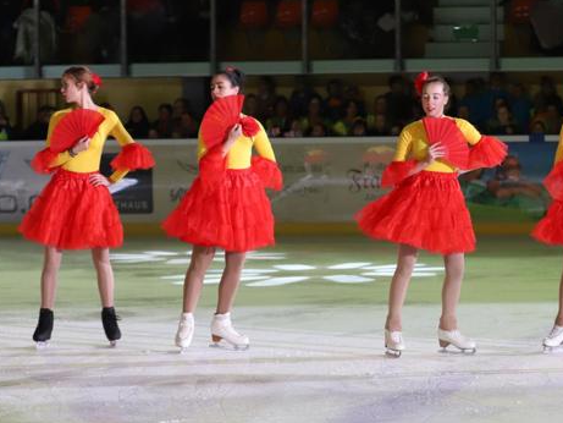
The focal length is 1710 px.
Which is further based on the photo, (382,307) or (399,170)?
(382,307)

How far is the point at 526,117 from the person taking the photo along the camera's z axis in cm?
2008

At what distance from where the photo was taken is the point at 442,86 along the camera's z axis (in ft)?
29.4

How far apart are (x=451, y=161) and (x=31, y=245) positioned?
405 inches

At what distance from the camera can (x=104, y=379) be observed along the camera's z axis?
8.40 m

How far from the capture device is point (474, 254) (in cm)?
1663

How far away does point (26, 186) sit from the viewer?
20595mm

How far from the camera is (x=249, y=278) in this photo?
553 inches

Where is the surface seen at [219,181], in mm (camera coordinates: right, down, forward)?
(-330, -159, 9150)

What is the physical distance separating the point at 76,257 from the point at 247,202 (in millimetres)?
7687

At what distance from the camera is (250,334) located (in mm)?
10187

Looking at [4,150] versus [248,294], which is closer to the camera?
[248,294]

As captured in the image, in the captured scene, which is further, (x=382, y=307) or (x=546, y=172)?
(x=546, y=172)

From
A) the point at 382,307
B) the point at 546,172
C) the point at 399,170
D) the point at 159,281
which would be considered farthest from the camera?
the point at 546,172

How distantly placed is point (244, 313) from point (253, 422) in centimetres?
431

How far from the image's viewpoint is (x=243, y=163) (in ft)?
30.3

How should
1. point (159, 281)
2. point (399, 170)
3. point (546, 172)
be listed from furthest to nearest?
point (546, 172)
point (159, 281)
point (399, 170)

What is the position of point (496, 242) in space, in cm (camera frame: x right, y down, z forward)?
(230, 33, 1823)

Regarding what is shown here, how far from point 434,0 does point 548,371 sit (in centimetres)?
1164

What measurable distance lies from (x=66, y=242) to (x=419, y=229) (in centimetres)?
198

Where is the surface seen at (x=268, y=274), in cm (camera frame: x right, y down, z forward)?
(-11, 53, 1439)

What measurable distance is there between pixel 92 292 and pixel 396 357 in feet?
14.6

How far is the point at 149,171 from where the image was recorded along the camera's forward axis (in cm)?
2039
